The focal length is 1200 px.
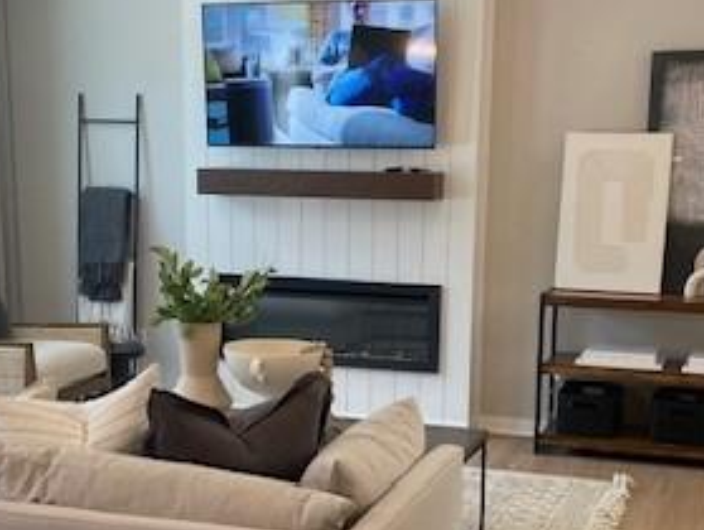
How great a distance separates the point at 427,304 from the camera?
5.91 meters

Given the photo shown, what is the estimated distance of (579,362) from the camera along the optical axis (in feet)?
17.9

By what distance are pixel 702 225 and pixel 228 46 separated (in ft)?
8.11

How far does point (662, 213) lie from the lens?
5.60 meters

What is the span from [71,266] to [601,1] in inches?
127

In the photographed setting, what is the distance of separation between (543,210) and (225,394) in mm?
2610

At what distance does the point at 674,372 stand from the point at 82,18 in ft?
12.2

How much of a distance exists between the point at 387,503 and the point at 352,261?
11.4 feet

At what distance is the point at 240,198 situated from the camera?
248 inches

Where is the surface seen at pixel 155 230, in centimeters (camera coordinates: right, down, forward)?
(-108, -18, 670)

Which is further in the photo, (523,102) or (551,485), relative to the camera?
(523,102)

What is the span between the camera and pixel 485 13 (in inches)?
227

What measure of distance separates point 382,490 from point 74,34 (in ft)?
15.5

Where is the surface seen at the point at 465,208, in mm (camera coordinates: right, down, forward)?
(548, -268, 5832)

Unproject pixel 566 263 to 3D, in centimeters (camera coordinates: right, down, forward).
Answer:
(102, 0, 574)

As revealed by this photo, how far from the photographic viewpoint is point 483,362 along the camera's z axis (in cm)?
610

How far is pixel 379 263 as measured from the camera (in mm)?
6024

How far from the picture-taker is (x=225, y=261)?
636 cm

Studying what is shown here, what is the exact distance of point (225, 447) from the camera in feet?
8.98

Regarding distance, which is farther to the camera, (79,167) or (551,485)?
(79,167)

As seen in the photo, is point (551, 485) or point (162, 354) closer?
point (551, 485)
